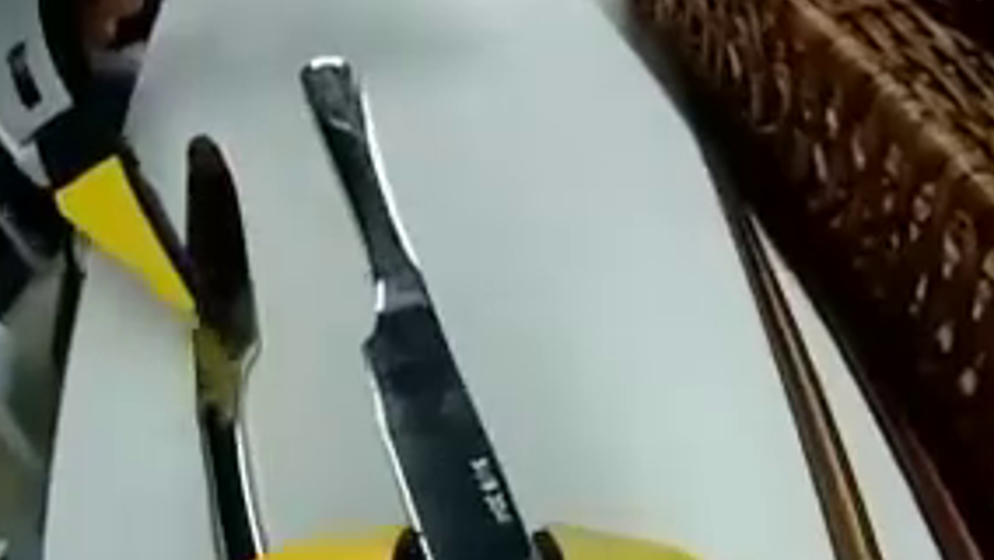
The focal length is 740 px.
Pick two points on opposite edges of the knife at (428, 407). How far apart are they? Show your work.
Physical size ≈ 1.9 cm
Edge pixels: (384, 424), (468, 392)
Size in pixels = √((468 − 384)² + (424 − 392)²) = 90 px
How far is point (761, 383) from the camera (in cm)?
13.1
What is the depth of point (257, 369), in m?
0.169
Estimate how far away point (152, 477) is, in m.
0.153
